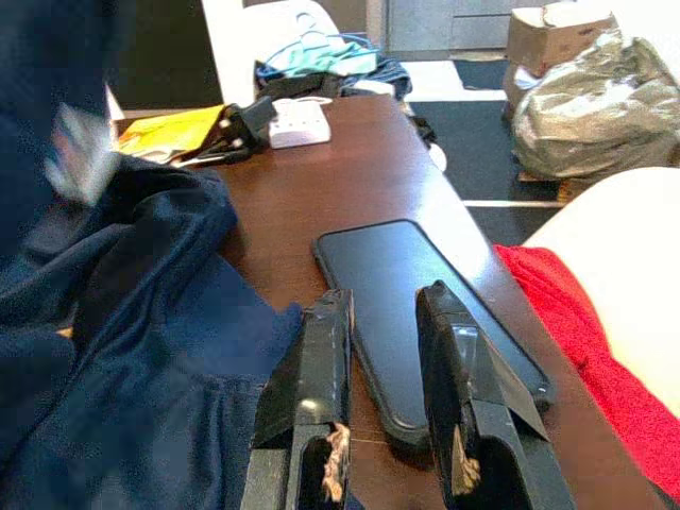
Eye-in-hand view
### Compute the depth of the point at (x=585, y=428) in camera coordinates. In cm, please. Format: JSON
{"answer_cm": 17.8}

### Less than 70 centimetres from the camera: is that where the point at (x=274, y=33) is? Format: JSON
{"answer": false}

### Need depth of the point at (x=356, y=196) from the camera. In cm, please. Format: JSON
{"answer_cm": 35.2}

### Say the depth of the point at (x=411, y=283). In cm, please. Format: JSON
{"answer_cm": 24.3}

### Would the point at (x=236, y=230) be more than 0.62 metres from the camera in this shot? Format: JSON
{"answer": false}

